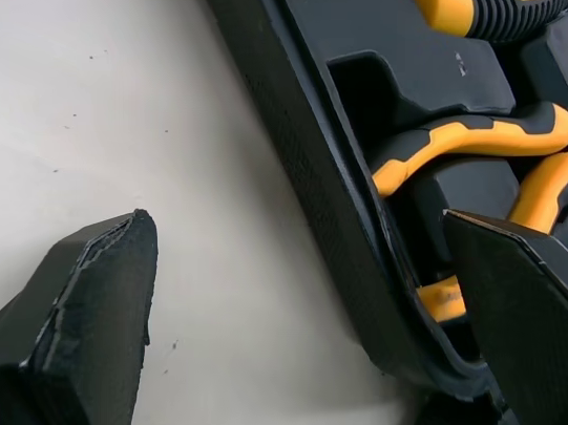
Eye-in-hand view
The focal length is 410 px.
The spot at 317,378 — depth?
Estimated at 11.5 centimeters.

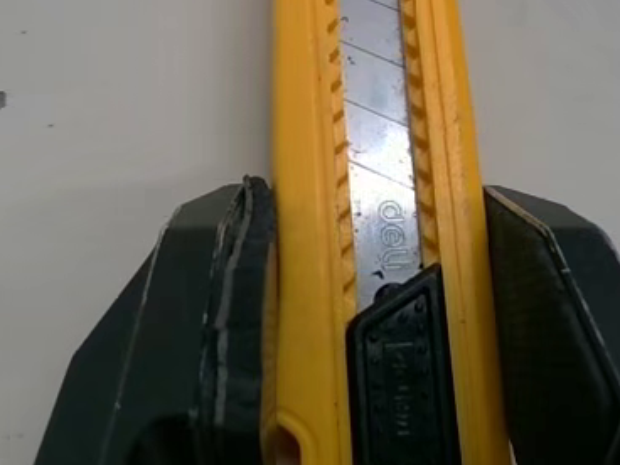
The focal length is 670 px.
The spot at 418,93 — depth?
Estimated at 10.6 centimeters.

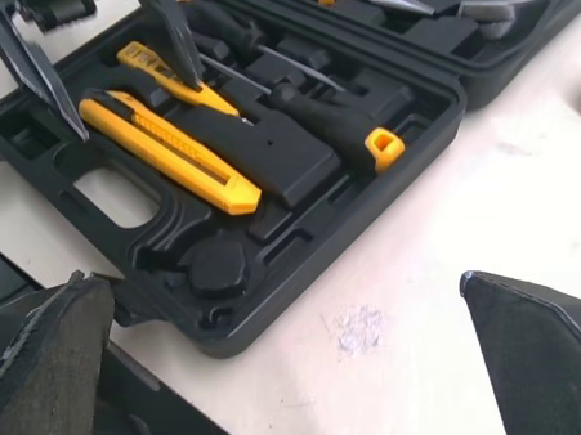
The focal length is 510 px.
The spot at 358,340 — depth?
Estimated at 22.9 centimeters.

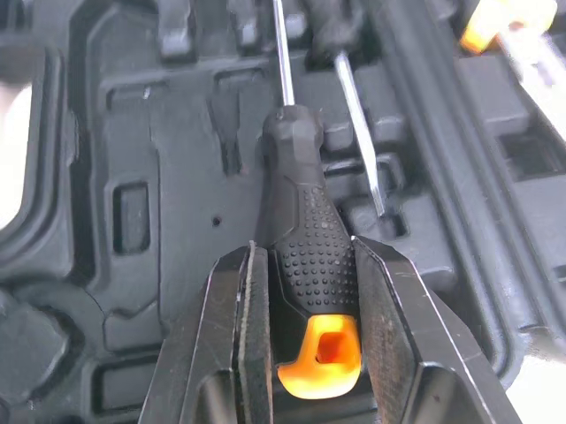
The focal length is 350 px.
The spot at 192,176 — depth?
Estimated at 13.1 centimeters.

